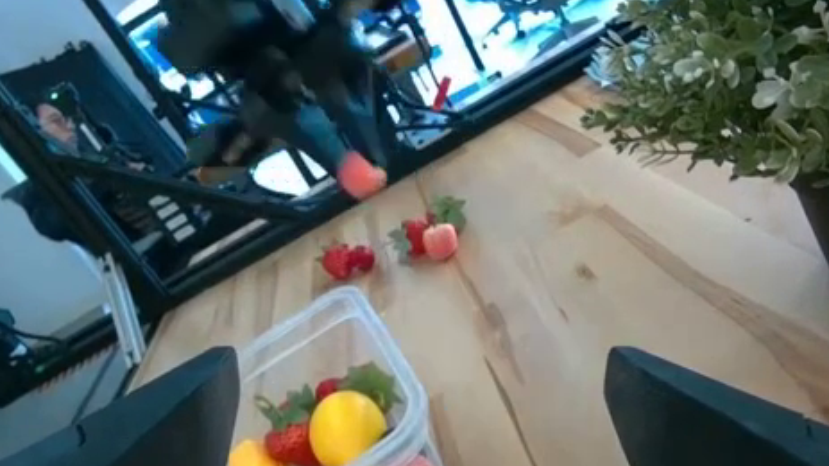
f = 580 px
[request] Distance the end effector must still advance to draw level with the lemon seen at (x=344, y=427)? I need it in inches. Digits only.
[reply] 6.7
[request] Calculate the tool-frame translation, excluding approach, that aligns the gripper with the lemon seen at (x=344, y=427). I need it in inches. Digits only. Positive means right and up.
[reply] (-1.3, -5.3)
